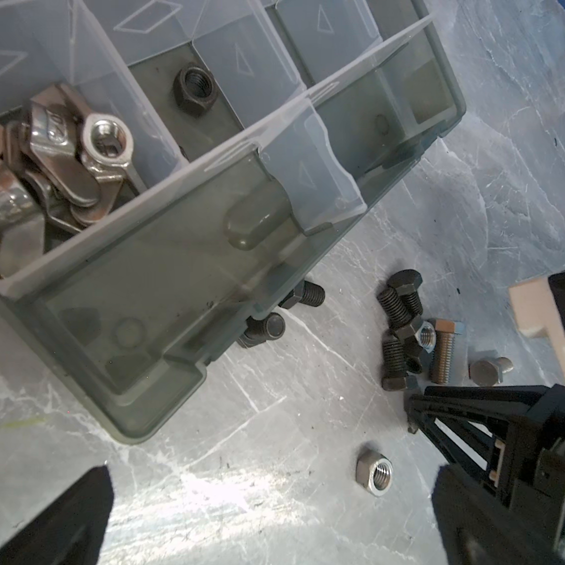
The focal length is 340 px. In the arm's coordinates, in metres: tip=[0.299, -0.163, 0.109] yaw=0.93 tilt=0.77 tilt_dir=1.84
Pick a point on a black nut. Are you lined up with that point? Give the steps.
Black nut: pixel (194, 84)
Going straight down, the gripper lands at: (175, 417)
Error right in the picture ≈ 0.002 m
Error up in the picture ≈ 0.171 m
Picture right, in the arm's axes = (cos(yaw), sin(yaw)) = (cos(0.93), sin(0.93)) = (0.598, 0.802)
Picture up, in the arm's axes = (-sin(yaw), cos(yaw)) = (-0.802, 0.598)
Move = error right × picture right + error up × picture up = 0.002 × (0.598, 0.802) + 0.171 × (-0.802, 0.598) = (-0.136, 0.104) m
Goal = tip + move = (0.299, -0.163) + (-0.136, 0.104) = (0.163, -0.059) m
Length of the move = √((-0.136)² + 0.104²) = 0.171 m
Lined up (within 0.02 m)? 0.171 ≥ 0.02, so no
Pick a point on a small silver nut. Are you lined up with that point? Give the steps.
Small silver nut: pixel (374, 469)
Going straight down, the gripper lands at: (175, 417)
Error right in the picture ≈ 0.135 m
Error up in the picture ≈ -0.046 m
Picture right, in the arm's axes = (cos(yaw), sin(yaw)) = (cos(0.93), sin(0.93)) = (0.598, 0.802)
Picture up, in the arm's axes = (-sin(yaw), cos(yaw)) = (-0.802, 0.598)
Move = error right × picture right + error up × picture up = 0.135 × (0.598, 0.802) + (-0.046) × (-0.802, 0.598) = (0.118, 0.081) m
Goal = tip + move = (0.299, -0.163) + (0.118, 0.081) = (0.417, -0.082) m
Length of the move = √(0.118² + 0.081²) = 0.143 m
Lined up (within 0.02 m)? 0.143 ≥ 0.02, so no
